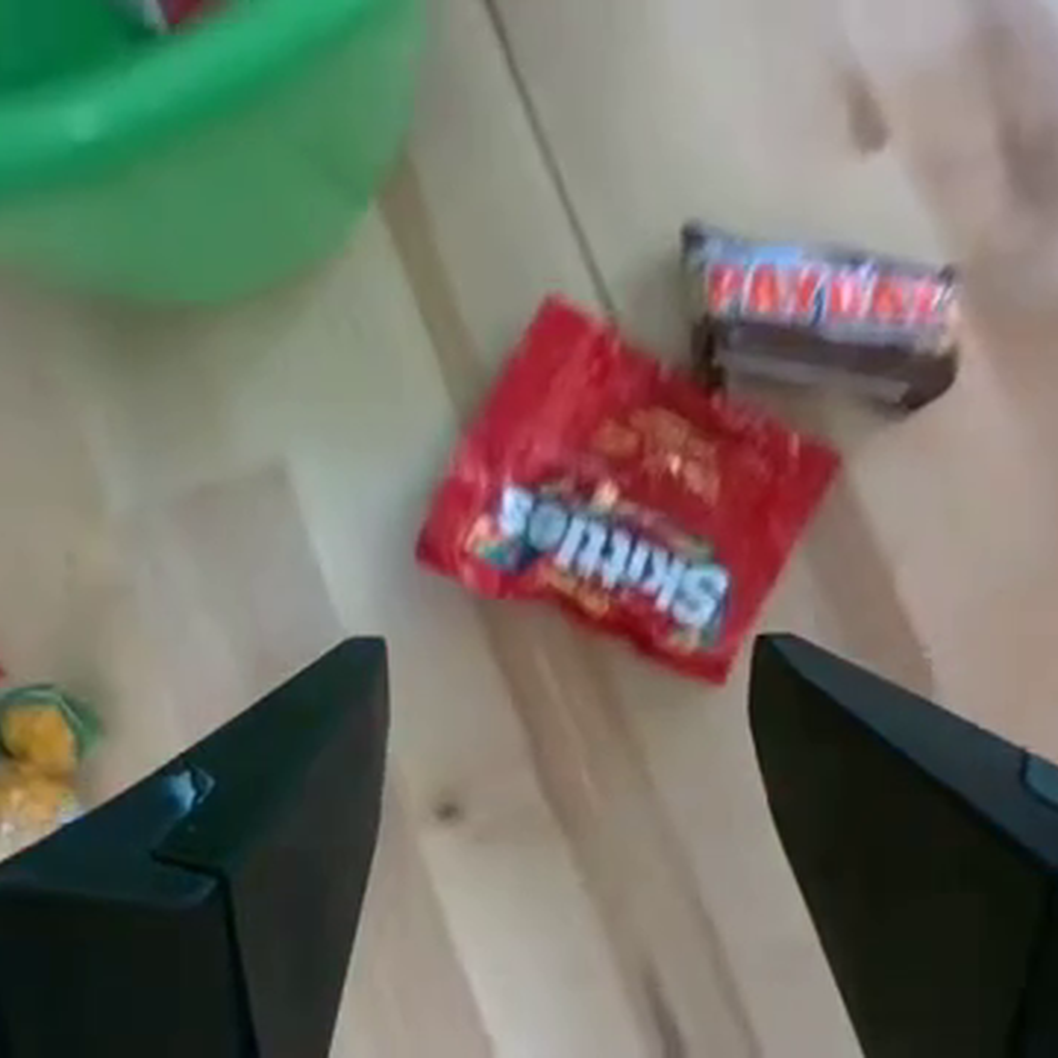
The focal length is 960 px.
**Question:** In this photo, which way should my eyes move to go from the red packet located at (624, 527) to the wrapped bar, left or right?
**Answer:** right

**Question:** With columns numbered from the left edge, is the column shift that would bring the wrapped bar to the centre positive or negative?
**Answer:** negative

